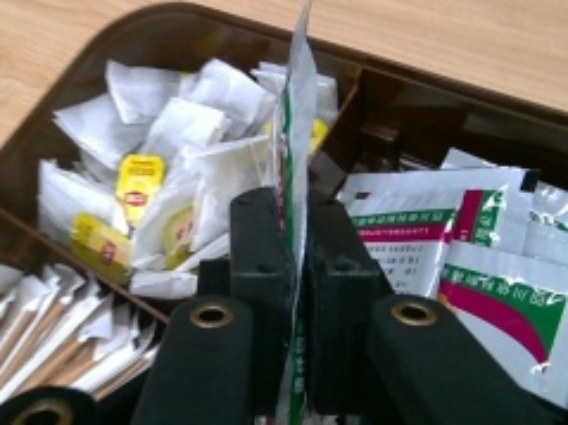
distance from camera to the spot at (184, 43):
25.3cm.
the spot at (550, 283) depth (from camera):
16.8cm.
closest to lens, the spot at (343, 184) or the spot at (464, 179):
The spot at (464, 179).
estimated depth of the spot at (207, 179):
20.8cm.
